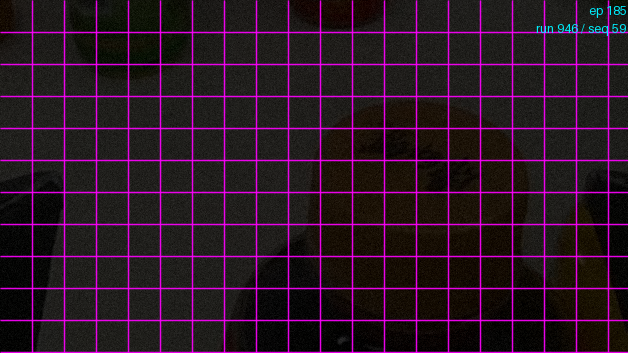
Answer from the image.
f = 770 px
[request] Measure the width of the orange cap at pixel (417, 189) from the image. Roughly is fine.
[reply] about 28 mm
